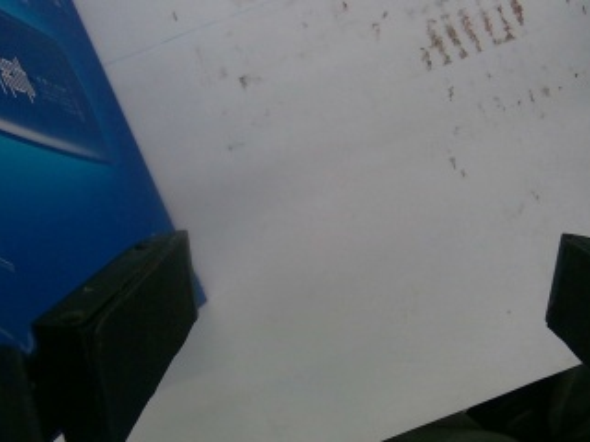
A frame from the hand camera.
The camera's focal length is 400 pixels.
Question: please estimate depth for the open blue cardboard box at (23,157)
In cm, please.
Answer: 15.2

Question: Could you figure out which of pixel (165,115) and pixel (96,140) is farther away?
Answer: pixel (165,115)

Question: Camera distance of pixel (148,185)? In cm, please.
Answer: 25.5

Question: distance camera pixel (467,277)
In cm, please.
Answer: 25.8

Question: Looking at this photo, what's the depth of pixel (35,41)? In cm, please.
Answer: 19.5

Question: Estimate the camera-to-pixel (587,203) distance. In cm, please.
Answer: 25.0

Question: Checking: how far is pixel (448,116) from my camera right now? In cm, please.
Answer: 25.2

